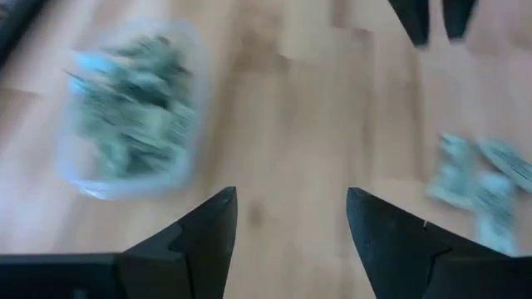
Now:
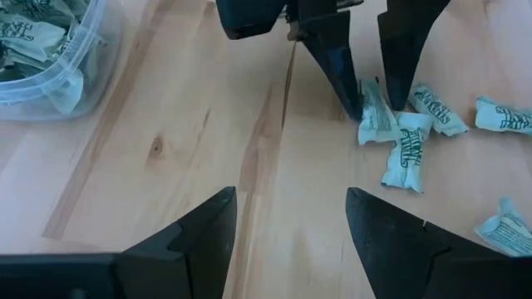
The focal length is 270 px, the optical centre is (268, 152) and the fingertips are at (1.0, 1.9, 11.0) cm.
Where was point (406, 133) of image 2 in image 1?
[492, 195]
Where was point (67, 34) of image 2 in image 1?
[173, 116]
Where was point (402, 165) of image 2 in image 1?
[495, 231]
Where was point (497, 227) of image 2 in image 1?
out of view
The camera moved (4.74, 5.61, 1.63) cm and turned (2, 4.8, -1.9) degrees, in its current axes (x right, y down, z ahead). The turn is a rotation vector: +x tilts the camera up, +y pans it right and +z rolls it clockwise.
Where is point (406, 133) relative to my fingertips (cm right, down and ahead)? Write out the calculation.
Match in image 1: (492, 195)
Lens distortion: small
With the camera's turn undone = (492, 195) rotated by (-2, -4.8, 1.9) degrees = (456, 208)
Disparity in y = 208 - 133 = 75 px
Pixels from centre = 208 - 152 = 56 px
Depth = (focal length · move down - pixels from centre · move ahead) / disparity = (270 · 5.61 - 56 · 1.63) / 75 = (1514.7 - 91.28) / 75 = 1423.42 / 75 = 19.0 cm
Right of the camera = (x - centre x) · depth / focal length = (406 - 268) · 19.0 / 270 = 9.7 cm
Down from the camera = (y - centre y) · depth / focal length = (133 - 152) · 19.0 / 270 = -1.3 cm
From the fingertips = (right, down, depth) - fingertips = (9.7, -1.3, 19.0) - (1.0, 1.9, 11.0) = (8.7, -3.2, 8.0) cm
If I closed now, would that point be between the fingertips? no
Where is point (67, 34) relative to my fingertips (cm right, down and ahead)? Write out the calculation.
Match in image 1: (173, 116)
Lens distortion: small
With the camera's turn undone = (173, 116) rotated by (-2, -4.8, 1.9) degrees = (148, 121)
Disparity in y = 121 - 34 = 87 px
Pixels from centre = 121 - 152 = -31 px
Depth = (focal length · move down - pixels from centre · move ahead) / disparity = (270 · 5.61 - (-31) · 1.63) / 87 = (1514.7 - (-50.53)) / 87 = 1565.23 / 87 = 18.0 cm
Right of the camera ≈ -13.6 cm
Down from the camera ≈ -7.9 cm
From the fingertips = (right, down, depth) - fingertips = (-13.6, -7.9, 18.0) - (1.0, 1.9, 11.0) = (-14.6, -9.8, 7.0) cm
If I closed now, would that point be between the fingertips? no
